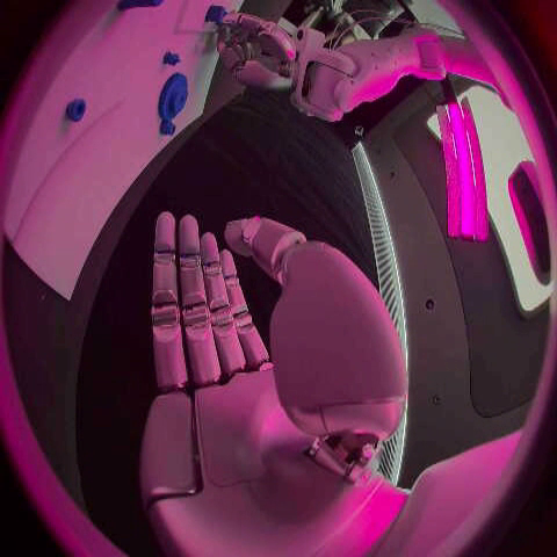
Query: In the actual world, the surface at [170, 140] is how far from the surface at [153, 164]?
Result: 5.1 centimetres
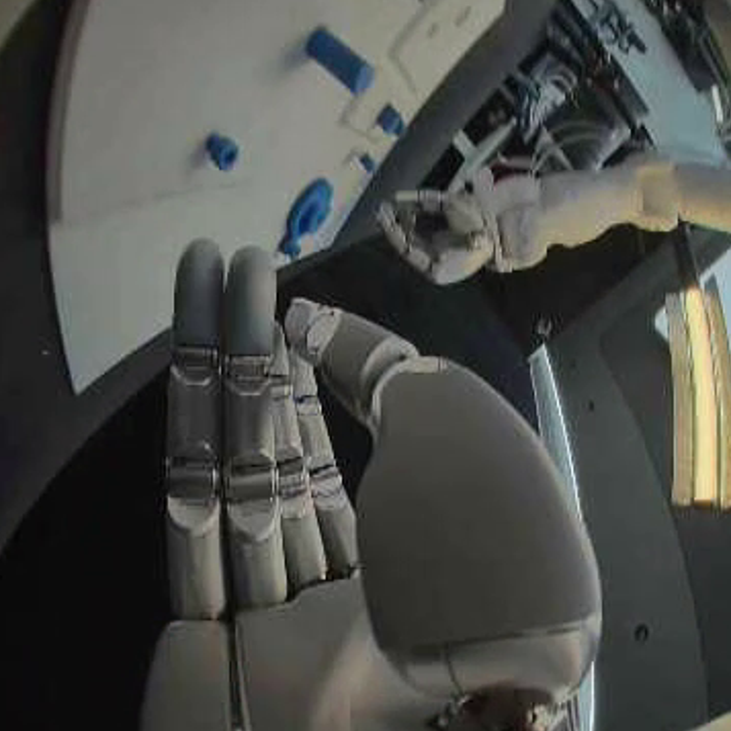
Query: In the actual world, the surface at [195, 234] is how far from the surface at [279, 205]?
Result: 9.5 centimetres
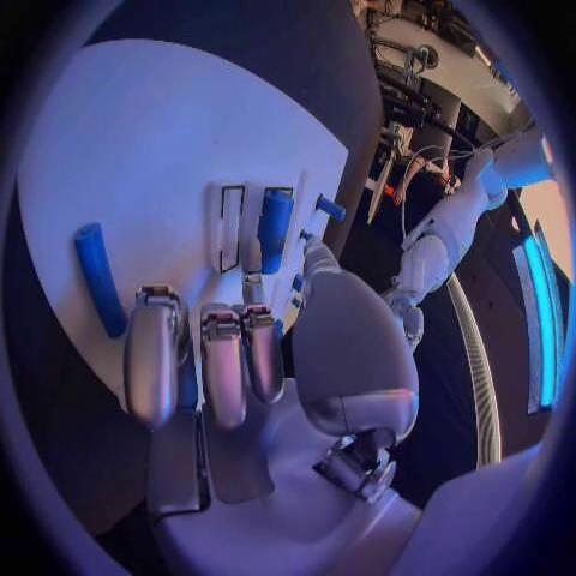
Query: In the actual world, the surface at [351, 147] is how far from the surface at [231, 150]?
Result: 28.7 centimetres
